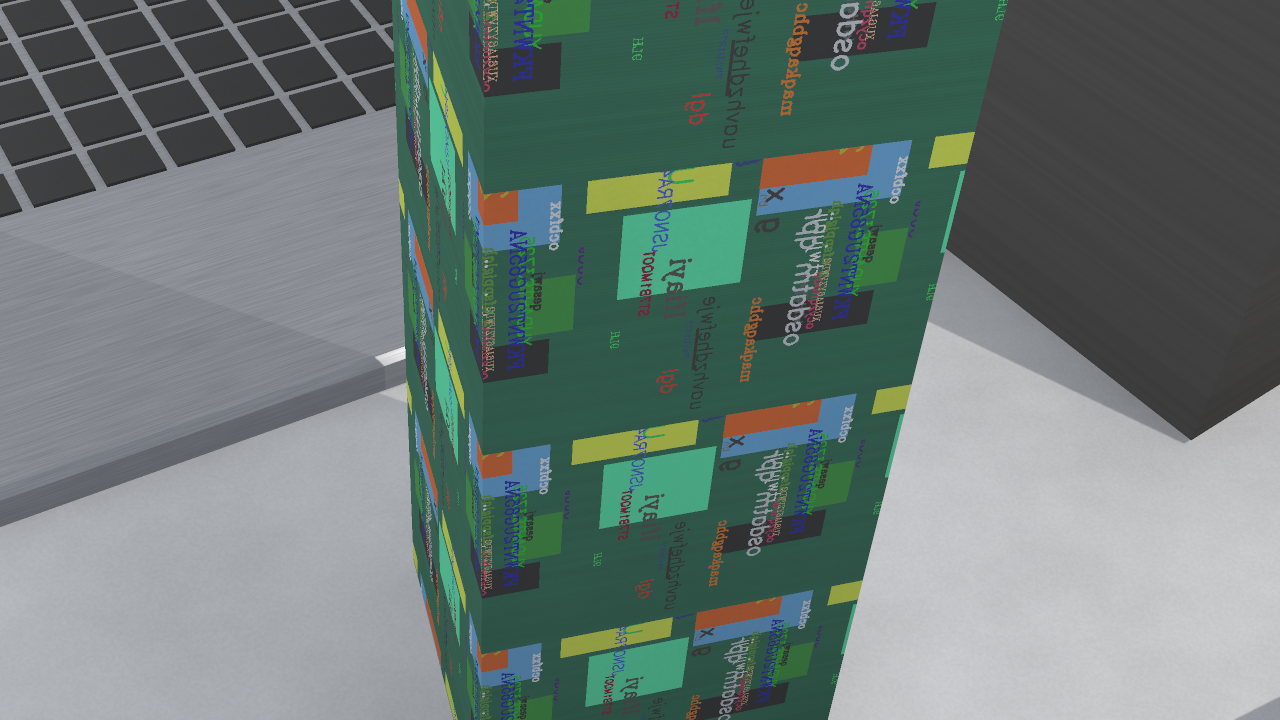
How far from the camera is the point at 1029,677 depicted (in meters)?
0.37

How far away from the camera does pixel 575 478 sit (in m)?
0.27

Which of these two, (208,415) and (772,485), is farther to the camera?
(208,415)

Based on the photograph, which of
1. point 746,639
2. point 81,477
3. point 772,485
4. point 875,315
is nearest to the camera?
point 875,315

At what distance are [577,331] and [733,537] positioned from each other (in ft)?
0.20

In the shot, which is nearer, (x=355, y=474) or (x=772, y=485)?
(x=772, y=485)

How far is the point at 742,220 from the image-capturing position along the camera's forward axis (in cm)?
24.1

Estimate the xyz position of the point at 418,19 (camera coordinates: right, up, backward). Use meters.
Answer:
(-0.033, 0.051, -0.256)

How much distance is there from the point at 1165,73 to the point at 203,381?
22.9 cm

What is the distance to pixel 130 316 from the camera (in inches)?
16.26

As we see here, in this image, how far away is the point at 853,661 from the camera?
36.9 centimetres

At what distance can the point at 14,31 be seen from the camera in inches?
19.44

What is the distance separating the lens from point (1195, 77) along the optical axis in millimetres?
377

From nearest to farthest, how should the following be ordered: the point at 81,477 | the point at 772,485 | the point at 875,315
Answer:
the point at 875,315, the point at 772,485, the point at 81,477

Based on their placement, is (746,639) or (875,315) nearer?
(875,315)

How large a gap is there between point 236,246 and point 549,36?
24.1 centimetres

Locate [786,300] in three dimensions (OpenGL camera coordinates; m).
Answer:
(0.022, 0.009, -0.255)

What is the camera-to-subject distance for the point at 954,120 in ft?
0.78

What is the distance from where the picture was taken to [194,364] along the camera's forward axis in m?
0.40

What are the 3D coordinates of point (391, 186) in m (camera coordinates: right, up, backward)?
(-0.066, 0.046, -0.455)

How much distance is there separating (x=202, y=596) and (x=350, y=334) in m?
0.08

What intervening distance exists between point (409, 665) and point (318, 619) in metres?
0.02

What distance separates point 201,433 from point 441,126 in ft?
0.55
